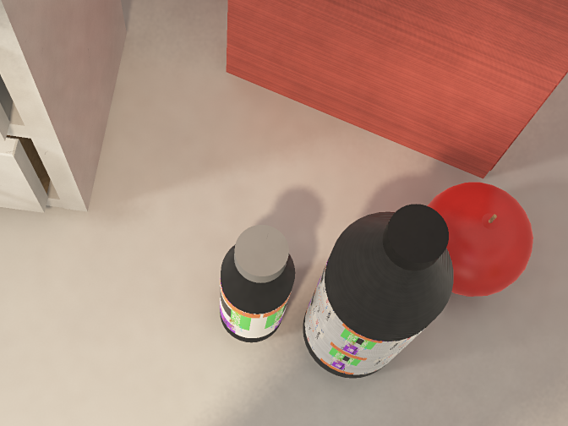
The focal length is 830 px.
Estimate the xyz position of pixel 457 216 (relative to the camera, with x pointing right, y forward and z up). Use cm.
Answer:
(11.7, 55.1, -0.3)

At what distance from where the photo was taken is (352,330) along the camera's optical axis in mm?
461

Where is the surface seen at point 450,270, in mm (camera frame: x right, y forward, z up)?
(90, 447, -31)

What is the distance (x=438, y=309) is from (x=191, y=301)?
20.8 centimetres

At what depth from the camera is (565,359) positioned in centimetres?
59.4

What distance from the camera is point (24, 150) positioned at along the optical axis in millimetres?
522

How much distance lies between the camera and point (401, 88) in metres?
0.57

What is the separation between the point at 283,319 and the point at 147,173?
0.15 meters

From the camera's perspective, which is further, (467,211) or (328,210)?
(328,210)

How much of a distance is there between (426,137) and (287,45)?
0.13 meters

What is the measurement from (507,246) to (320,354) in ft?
0.47

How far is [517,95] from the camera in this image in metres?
0.53

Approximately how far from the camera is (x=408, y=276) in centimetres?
41.2

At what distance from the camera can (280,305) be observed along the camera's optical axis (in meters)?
0.50

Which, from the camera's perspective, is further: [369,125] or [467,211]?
[369,125]

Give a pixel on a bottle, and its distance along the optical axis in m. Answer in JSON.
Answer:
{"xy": [379, 290], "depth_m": 0.423}

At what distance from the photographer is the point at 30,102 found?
451mm
